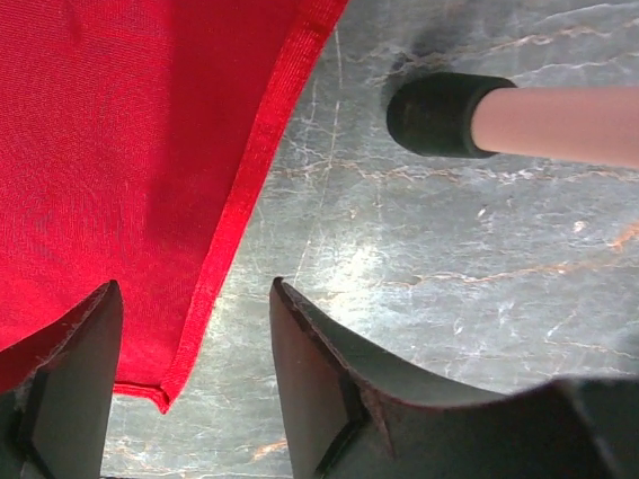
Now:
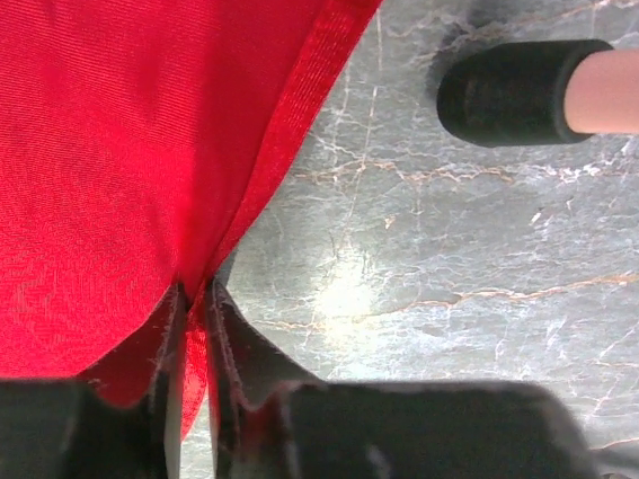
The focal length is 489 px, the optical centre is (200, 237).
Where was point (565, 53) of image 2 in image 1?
[473, 88]
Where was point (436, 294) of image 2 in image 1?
[399, 276]
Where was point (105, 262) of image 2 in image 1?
[112, 239]
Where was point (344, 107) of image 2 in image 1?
[312, 117]
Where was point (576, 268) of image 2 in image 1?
[520, 257]
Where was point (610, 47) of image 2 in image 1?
[511, 85]
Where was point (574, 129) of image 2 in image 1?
[483, 149]
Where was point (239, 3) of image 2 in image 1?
[222, 35]
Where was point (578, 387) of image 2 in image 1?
[530, 362]
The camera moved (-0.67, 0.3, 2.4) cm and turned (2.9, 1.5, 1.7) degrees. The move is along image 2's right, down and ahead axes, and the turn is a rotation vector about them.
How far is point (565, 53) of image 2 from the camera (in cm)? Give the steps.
Same point in image 1: (473, 88)
Lens distortion: small
Corrected for the turn = (473, 88) rotated by (-2.9, -1.5, -1.7) degrees = (449, 109)
Parallax in x = 449 - 565 = -116 px
Pixels from centre = 449 - 200 = 249 px
Depth = (focal length * move right - pixels from centre * move ahead) / parallax = (489 * (-0.67) - 249 * 2.4) / (-116) = (-327.63 - 597.6) / (-116) = -925.23 / (-116) = 8.0 cm
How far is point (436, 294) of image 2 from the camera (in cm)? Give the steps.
Same point in image 1: (399, 276)
Lens distortion: small
Corrected for the turn = (399, 276) rotated by (-2.9, -1.5, -1.7) degrees = (387, 295)
Parallax in x = 387 - 436 = -49 px
Pixels from centre = 387 - 200 = 187 px
Depth = (focal length * move right - pixels from centre * move ahead) / parallax = (489 * (-0.67) - 187 * 2.4) / (-49) = (-327.63 - 448.8) / (-49) = -776.43 / (-49) = 15.8 cm
